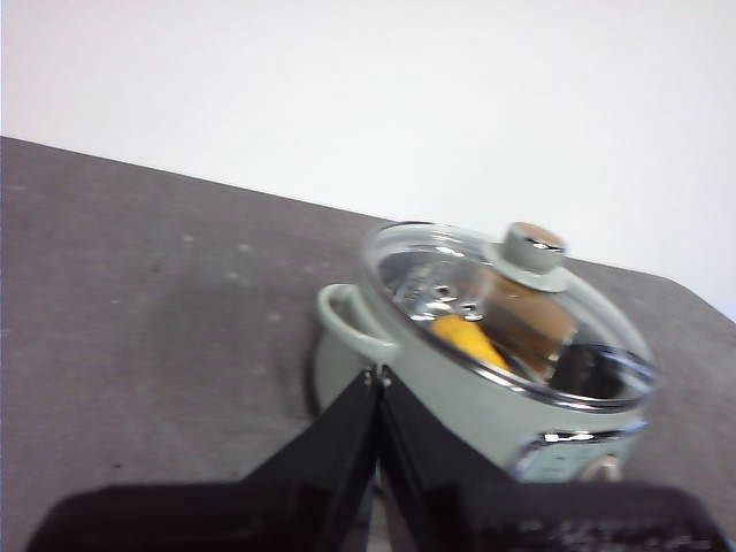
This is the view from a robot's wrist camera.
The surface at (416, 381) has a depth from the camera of 325 mm.
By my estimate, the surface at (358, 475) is 98 mm from the camera.
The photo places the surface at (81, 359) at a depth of 397 mm.
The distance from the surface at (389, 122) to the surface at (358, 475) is 774 mm.
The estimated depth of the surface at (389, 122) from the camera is 819 mm.
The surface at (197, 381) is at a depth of 418 mm.
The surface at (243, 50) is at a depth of 710 mm.
